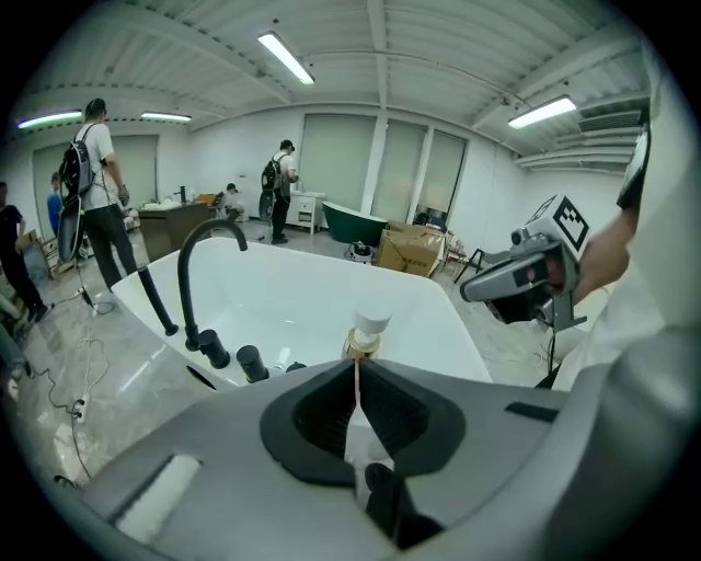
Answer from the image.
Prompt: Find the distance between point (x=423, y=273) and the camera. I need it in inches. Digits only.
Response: 88

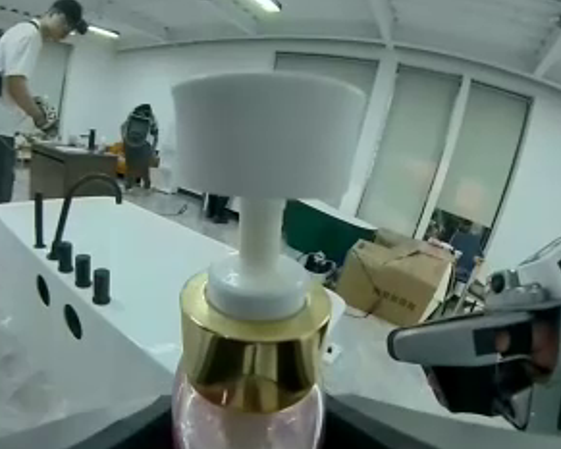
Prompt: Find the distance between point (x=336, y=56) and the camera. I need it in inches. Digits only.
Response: 151

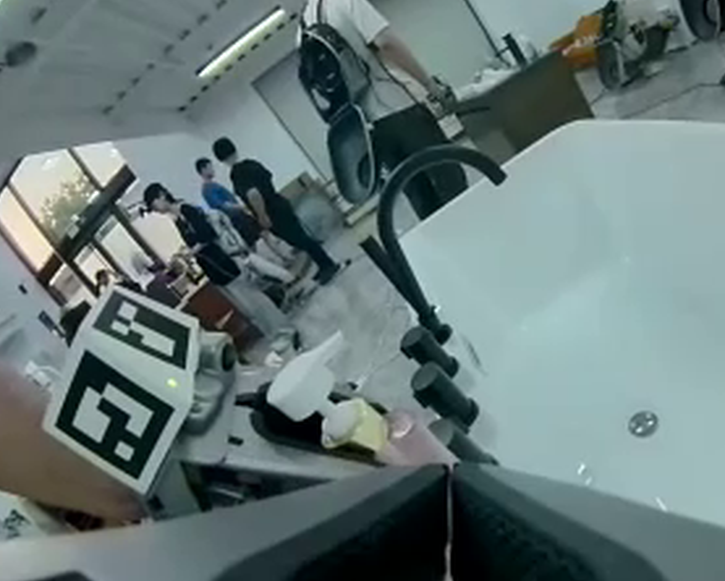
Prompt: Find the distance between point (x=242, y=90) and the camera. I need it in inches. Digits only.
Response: 187

